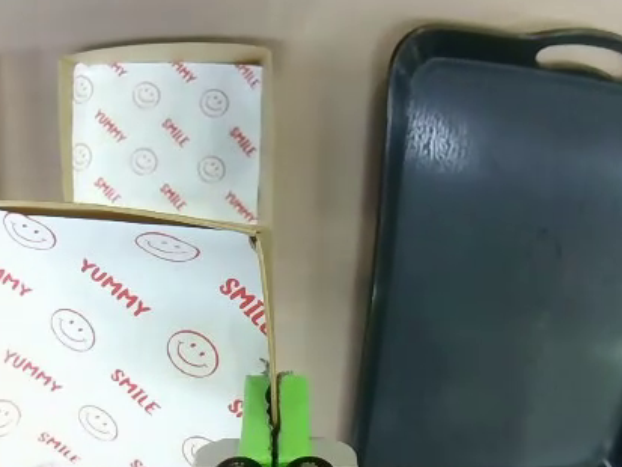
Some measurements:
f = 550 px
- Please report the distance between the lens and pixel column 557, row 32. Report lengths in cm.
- roughly 30.7 cm
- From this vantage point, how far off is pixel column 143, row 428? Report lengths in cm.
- roughly 15.4 cm
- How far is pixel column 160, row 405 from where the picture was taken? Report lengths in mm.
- roughly 150 mm
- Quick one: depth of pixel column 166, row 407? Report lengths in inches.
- roughly 5.9 in
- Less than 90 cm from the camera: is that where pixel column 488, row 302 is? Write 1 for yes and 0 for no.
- 1
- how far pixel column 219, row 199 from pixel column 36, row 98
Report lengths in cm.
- roughly 14.4 cm
